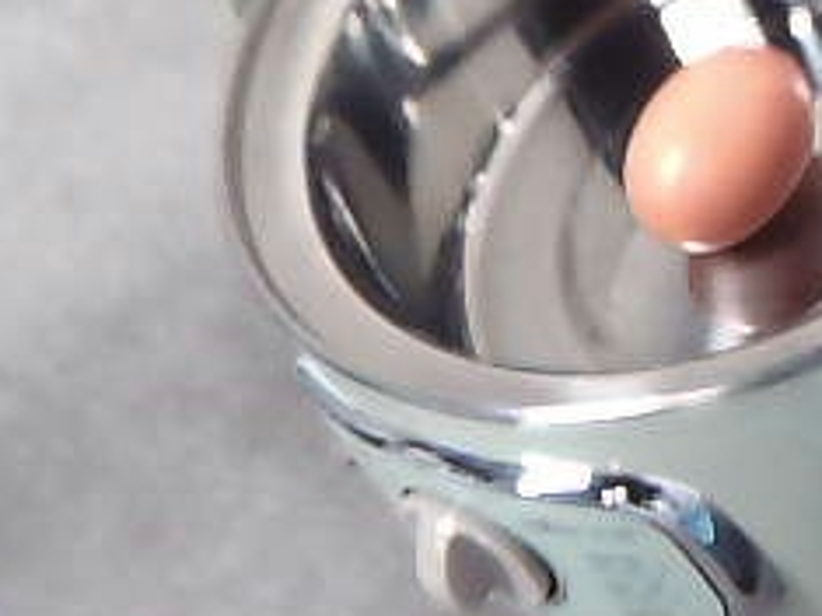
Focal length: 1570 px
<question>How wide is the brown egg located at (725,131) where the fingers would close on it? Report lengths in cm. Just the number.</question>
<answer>5.5</answer>
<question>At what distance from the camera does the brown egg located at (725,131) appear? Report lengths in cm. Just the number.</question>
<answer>38.6</answer>
